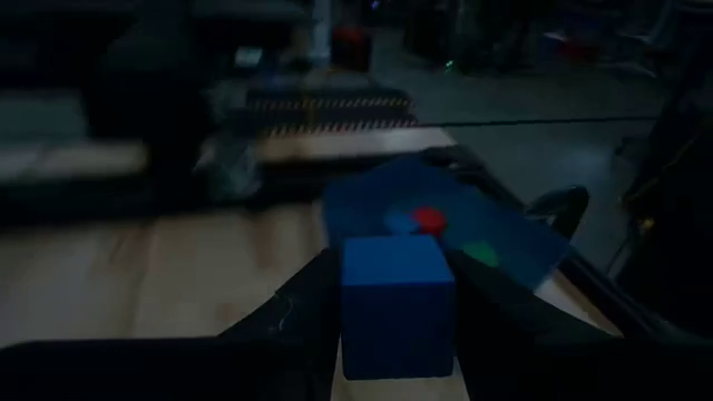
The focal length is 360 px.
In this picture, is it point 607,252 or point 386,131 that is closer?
point 386,131

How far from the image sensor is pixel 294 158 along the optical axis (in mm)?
476

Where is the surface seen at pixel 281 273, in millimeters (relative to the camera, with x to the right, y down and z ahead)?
(-71, 65, 326)

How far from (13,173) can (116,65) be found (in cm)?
24.3

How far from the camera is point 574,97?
145.35 inches

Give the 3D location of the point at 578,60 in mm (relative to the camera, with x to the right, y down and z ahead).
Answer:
(3044, -1966, 4972)

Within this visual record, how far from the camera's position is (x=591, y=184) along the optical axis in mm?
2230

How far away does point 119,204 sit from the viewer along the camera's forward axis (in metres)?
0.361

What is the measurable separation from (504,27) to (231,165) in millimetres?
4489

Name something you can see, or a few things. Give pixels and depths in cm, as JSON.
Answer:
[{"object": "small blue cube", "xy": [398, 301], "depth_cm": 8.4}]

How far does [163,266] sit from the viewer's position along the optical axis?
32.2 centimetres

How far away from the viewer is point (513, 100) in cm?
345.3

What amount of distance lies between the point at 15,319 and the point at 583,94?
14.937 feet

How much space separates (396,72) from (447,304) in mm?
4104

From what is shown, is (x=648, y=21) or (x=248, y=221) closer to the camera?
(x=248, y=221)

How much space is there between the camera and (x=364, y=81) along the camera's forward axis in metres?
3.522

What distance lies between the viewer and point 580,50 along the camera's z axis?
4704 mm

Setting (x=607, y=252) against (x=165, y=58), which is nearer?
(x=165, y=58)
